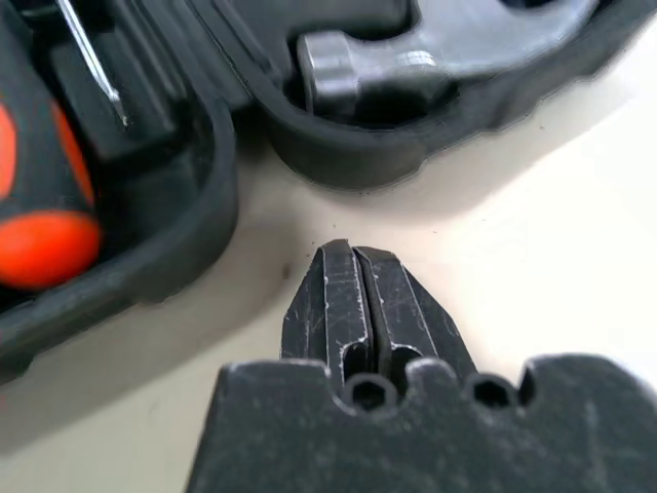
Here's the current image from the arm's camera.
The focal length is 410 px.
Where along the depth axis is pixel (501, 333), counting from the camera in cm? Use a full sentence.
The depth of pixel (501, 333) is 10.4 cm.
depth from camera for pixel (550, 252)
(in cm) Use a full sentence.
From where the picture was taken, pixel (550, 252) is about 11.6 cm away.
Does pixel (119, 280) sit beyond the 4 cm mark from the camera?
yep
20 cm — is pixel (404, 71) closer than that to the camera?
yep
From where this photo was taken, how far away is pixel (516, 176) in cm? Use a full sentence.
Judging by eye, pixel (516, 176) is 12.7 cm from the camera.
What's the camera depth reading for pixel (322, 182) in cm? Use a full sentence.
The range from the camera to pixel (322, 182) is 11.3 cm.
